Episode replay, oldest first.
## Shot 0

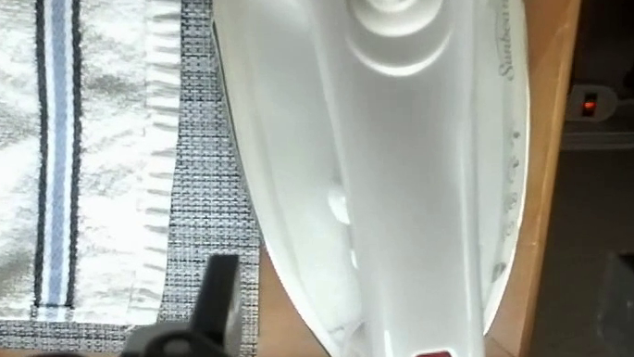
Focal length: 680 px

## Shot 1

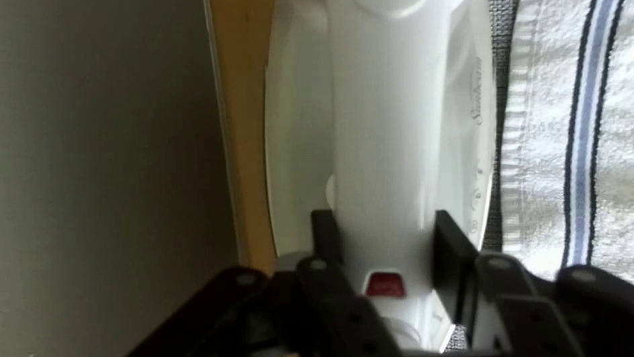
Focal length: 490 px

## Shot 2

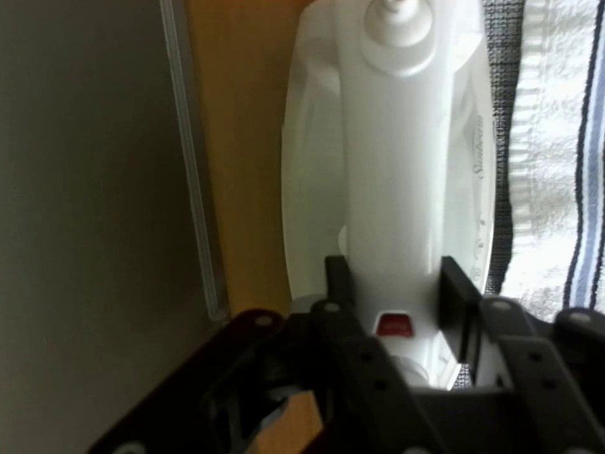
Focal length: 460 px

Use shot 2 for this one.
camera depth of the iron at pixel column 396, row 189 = 14.4 centimeters
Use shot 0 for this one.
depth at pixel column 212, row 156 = 29.3 centimeters
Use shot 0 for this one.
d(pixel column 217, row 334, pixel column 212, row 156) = 17.6 centimeters
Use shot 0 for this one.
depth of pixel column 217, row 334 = 12.3 centimeters
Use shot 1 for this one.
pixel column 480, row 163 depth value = 23.1 centimeters
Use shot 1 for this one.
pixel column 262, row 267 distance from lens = 36.6 centimeters
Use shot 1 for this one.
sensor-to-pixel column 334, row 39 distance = 14.6 centimeters
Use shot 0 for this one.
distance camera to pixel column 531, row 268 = 31.4 centimeters
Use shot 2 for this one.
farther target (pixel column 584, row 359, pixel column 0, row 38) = Pixel column 0, row 38
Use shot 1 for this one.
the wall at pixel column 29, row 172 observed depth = 47.2 centimeters
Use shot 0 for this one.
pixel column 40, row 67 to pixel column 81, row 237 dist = 7.7 centimeters
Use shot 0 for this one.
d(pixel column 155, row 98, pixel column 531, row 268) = 18.5 centimeters
